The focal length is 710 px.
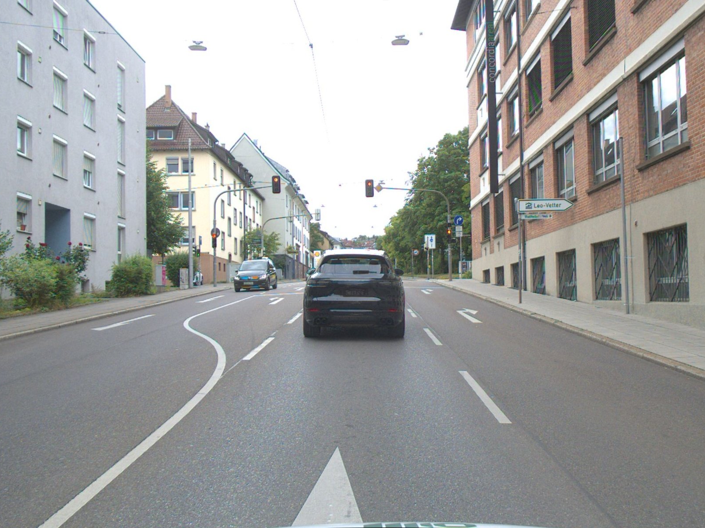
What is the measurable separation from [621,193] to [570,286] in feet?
20.3

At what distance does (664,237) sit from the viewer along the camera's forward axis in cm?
1589

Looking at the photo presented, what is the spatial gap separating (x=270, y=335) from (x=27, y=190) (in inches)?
685

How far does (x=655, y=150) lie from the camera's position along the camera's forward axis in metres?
16.8

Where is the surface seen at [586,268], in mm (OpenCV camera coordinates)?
(7056, 122, 21175)

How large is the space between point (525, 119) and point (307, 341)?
1896 cm

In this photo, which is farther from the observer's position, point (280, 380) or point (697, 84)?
point (697, 84)

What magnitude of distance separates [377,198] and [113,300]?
62.3 feet

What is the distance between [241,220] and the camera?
76739mm

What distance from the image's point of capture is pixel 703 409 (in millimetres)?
7325

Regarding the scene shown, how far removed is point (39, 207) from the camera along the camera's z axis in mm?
28565

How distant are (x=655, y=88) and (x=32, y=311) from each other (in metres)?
19.0

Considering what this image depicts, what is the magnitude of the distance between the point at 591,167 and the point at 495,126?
12.9 m

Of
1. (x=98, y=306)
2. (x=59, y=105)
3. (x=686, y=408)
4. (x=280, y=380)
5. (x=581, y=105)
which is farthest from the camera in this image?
(x=59, y=105)

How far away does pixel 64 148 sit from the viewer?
103 ft

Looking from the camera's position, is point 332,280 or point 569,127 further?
point 569,127

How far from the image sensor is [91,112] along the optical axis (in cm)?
3460

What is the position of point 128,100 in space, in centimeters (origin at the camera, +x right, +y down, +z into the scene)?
(-1222, -850, 3927)

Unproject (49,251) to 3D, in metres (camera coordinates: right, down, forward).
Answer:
(-11.03, -0.44, 26.38)

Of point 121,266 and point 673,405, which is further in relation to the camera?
point 121,266

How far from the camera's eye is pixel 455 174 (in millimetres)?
65140

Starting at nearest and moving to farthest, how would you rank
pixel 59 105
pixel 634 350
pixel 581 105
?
pixel 634 350 < pixel 581 105 < pixel 59 105

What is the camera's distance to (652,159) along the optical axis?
16.1 m
